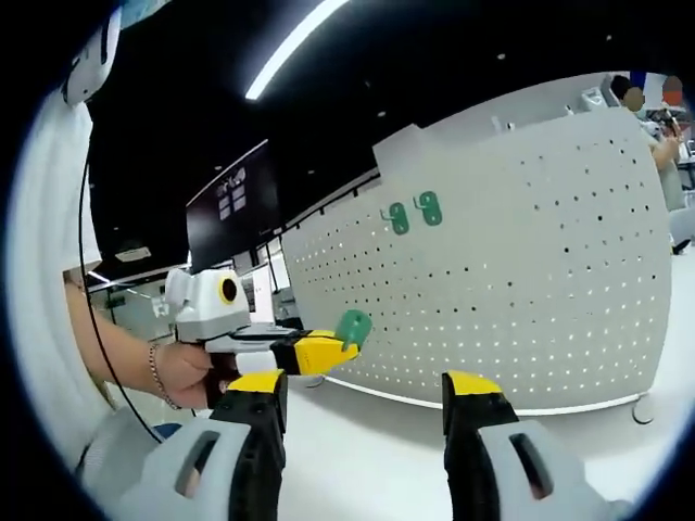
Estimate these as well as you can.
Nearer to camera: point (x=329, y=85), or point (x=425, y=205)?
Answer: point (x=425, y=205)
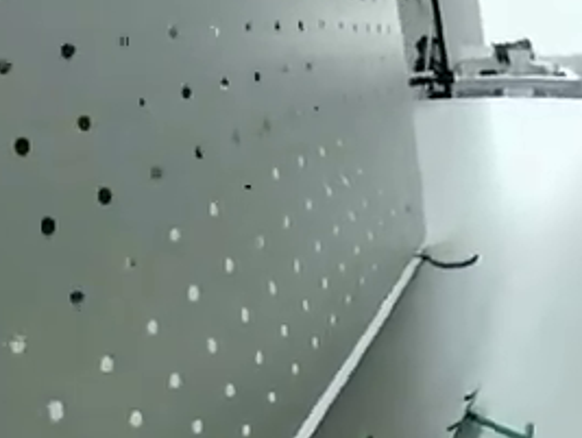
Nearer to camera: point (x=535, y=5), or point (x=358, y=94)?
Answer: point (x=358, y=94)
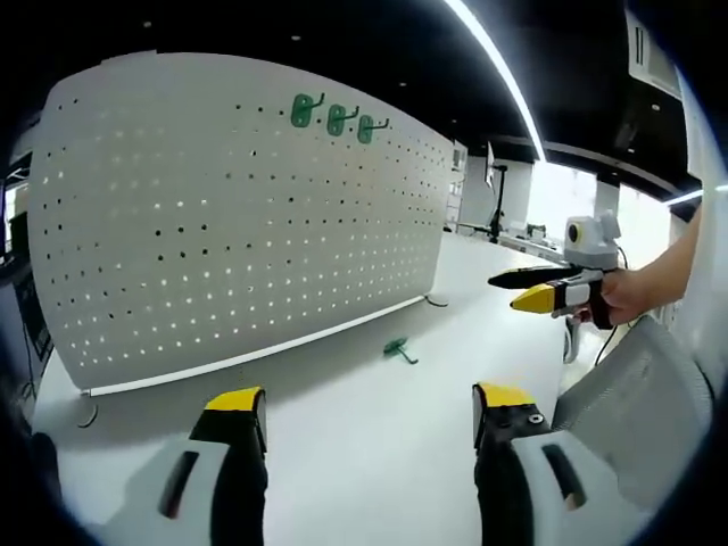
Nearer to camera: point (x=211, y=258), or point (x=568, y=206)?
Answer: point (x=211, y=258)
